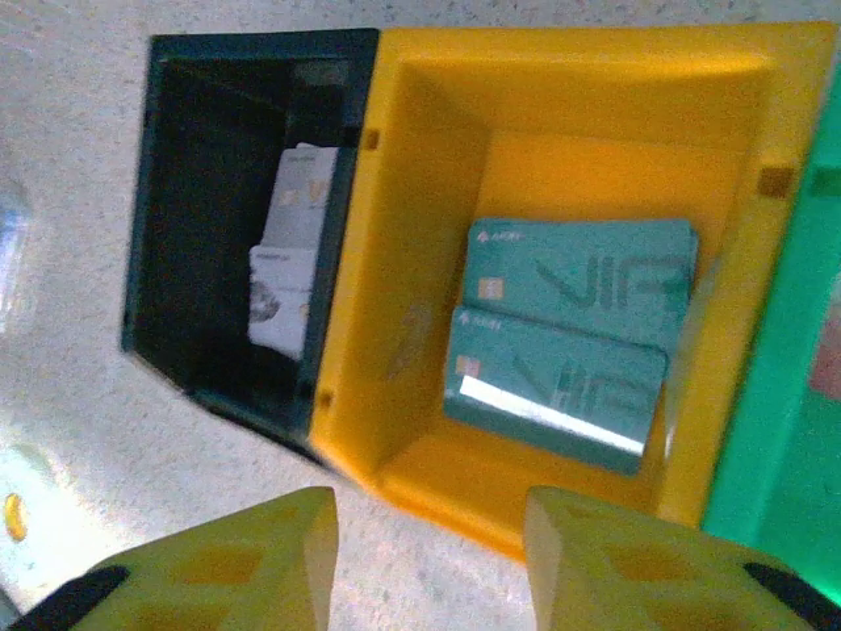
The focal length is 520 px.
Q1. Reading the photo right to left like a line of Arabic text, do you come to the green plastic bin near (775, 434) after or before the photo's centre?
A: after
B: before
A1. B: before

Q2. If the image were flipped top to bottom before planning, on which side, left or right, would the black plastic bin near (197, 237) appear?
A: left
B: right
A2. A: left

Q3. Would the green plastic bin near (775, 434) appear on the right or left if this photo were shown mirrored?
A: left
B: right
A3. A: left

